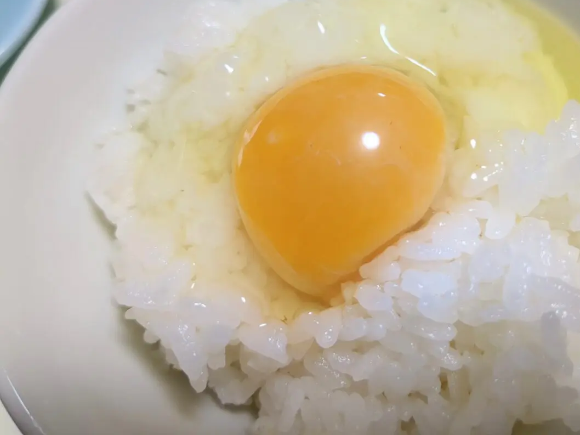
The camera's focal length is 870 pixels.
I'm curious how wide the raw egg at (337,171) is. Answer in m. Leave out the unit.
0.04
